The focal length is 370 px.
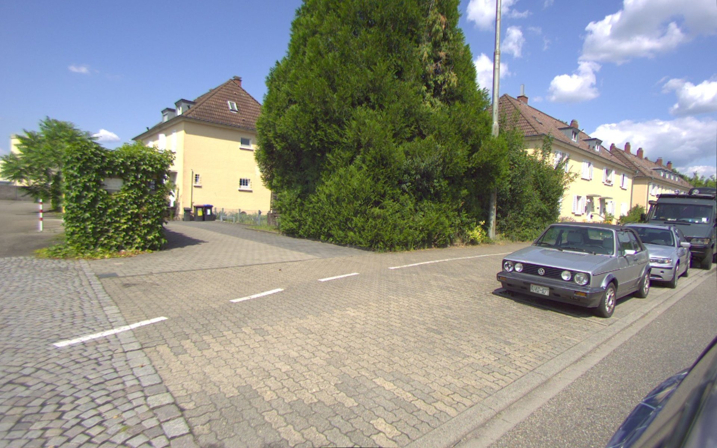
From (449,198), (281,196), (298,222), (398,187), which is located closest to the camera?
(398,187)

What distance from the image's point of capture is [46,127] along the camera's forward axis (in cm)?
2306

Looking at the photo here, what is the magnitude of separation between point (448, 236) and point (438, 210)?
1220 millimetres

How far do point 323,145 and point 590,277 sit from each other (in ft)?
29.4

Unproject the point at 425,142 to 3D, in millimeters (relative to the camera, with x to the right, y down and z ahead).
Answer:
(2266, -2345, 11649)

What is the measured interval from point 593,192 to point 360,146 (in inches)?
1074

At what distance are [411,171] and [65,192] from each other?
30.3 ft

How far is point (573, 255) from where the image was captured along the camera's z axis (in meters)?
6.15

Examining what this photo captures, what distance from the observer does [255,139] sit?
1526cm

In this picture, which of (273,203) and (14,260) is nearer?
(14,260)

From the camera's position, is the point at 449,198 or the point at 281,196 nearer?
the point at 449,198

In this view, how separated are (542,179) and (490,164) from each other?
7.90m

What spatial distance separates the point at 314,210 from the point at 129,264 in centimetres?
647

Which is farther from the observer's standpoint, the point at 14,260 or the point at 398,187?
the point at 398,187

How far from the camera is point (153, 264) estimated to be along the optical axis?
7.91 meters

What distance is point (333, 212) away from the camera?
492 inches

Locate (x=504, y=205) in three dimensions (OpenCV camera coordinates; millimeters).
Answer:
(6872, -622, 16934)

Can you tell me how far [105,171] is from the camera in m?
8.85

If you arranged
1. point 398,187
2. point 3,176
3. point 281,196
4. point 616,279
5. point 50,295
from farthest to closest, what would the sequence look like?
point 3,176, point 281,196, point 398,187, point 616,279, point 50,295

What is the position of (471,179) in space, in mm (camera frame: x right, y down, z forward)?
(4382, -1442, 13786)

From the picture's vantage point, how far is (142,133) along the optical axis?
30120 millimetres

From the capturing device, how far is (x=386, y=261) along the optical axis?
31.7ft

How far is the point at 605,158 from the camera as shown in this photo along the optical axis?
3222 centimetres
